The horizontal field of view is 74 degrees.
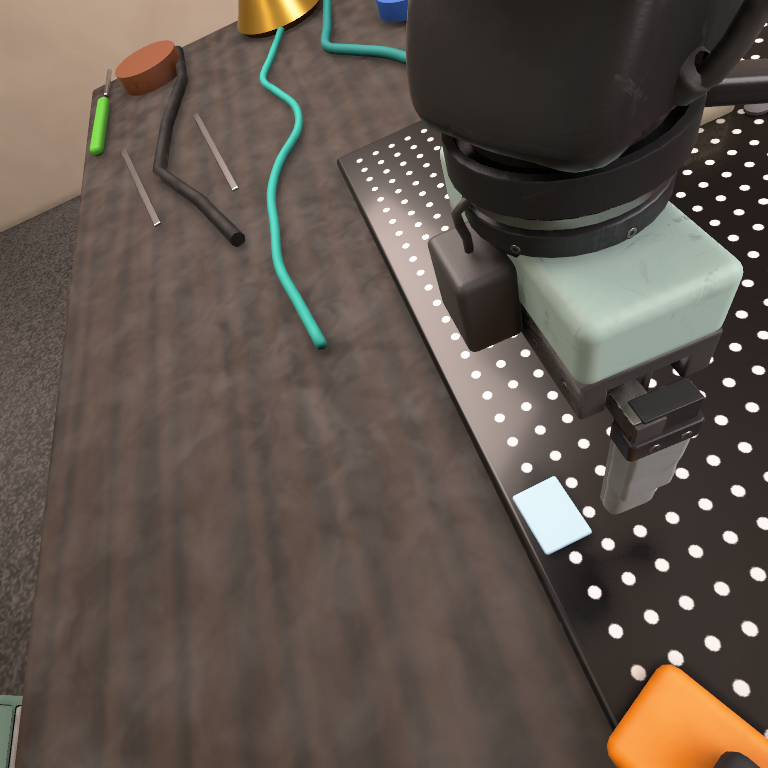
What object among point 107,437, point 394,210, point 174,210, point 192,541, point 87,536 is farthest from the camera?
point 174,210

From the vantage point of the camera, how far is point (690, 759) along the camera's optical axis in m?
0.250

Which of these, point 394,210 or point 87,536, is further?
point 394,210

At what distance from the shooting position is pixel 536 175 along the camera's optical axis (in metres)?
0.129

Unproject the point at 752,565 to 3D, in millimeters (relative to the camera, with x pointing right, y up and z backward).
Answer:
(216, -107, -301)

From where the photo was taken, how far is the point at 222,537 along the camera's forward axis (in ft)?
1.388

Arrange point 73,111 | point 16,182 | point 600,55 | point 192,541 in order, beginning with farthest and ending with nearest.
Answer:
point 16,182, point 73,111, point 192,541, point 600,55

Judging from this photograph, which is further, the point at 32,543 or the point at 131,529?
the point at 32,543

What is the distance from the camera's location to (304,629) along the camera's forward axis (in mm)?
365

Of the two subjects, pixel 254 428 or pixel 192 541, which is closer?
pixel 192 541

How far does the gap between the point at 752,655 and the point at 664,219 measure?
0.864ft

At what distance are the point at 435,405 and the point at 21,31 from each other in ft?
8.471

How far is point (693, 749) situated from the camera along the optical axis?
0.826 ft

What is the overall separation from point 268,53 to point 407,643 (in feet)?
3.295

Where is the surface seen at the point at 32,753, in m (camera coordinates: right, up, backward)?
(-0.255, -0.268, -0.371)

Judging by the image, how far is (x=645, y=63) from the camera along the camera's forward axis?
0.332 ft

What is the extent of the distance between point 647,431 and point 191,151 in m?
0.850

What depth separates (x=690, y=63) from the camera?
0.362 ft

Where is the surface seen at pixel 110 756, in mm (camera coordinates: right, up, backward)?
(-190, -258, -355)

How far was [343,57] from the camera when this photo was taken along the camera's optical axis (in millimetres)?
841

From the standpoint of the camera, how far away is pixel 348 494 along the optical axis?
16.23 inches

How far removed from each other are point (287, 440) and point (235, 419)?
2.56 inches

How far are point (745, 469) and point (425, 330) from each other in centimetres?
25.9
